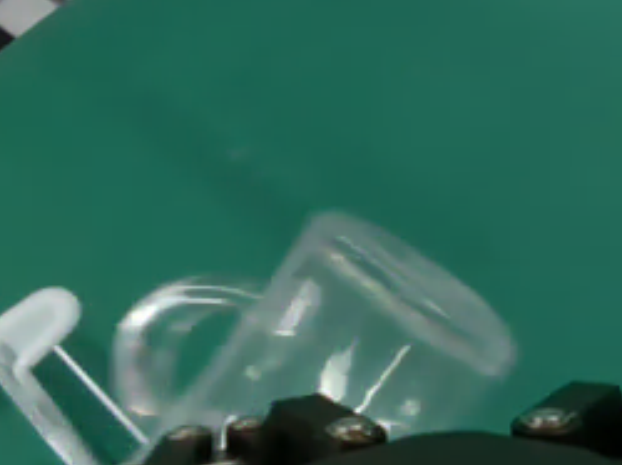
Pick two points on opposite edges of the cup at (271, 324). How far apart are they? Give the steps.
True size: about 17.7 cm
Edges: (120, 324), (503, 324)
Apparent size = 503 - 120 = 383 px
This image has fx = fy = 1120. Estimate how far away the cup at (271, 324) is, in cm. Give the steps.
Distance from the camera = focal length * true size / apparent size = 1120 * 17.7 / 383 = 51.8 cm
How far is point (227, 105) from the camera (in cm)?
59.4
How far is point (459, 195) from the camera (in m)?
0.55
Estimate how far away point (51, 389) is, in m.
0.51
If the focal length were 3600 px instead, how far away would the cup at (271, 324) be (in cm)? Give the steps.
Distance from the camera = focal length * true size / apparent size = 3600 * 17.7 / 383 = 166.4 cm
